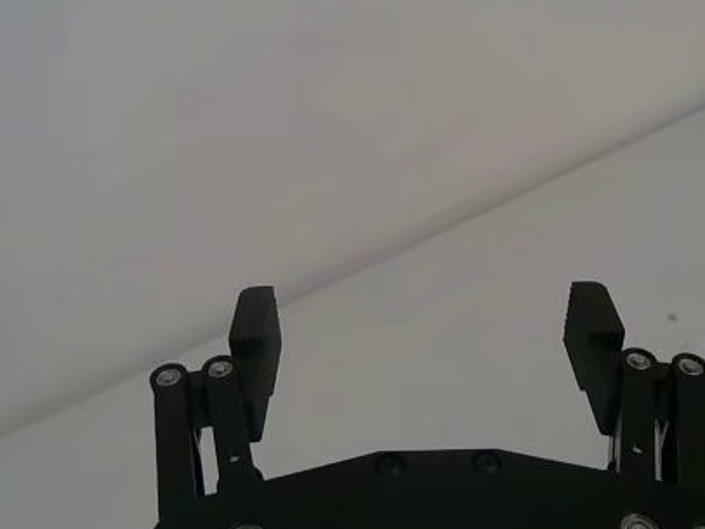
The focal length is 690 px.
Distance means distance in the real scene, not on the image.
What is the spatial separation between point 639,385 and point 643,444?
0.054 feet

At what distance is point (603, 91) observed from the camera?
1.480ft

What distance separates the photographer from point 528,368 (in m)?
0.294

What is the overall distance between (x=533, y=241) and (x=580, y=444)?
138 mm

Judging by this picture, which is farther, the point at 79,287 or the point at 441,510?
the point at 79,287

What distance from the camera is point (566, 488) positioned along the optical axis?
8.8 centimetres

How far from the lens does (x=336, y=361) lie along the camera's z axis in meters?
0.315

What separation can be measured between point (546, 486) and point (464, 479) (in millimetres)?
11

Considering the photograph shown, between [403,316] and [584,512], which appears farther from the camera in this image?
[403,316]

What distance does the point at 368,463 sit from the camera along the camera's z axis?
3.61 inches

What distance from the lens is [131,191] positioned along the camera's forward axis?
1.088 feet

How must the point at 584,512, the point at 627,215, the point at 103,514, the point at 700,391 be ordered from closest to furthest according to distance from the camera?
the point at 584,512
the point at 700,391
the point at 103,514
the point at 627,215

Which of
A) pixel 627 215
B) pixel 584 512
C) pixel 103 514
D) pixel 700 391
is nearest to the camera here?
pixel 584 512

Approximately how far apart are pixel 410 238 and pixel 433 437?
16.4 cm

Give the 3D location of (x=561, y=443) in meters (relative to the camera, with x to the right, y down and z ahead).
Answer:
(0.080, 0.068, 0.260)

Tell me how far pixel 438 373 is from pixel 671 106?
1.043 ft

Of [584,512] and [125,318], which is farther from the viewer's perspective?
[125,318]

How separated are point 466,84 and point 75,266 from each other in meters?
0.235

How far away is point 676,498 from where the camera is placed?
0.087m

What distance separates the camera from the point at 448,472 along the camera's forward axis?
0.090m

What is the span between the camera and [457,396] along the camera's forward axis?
287mm

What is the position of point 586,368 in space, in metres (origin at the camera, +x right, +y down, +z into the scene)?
(0.047, 0.021, 0.137)

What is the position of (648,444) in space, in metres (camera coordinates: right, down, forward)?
(0.047, 0.028, 0.106)
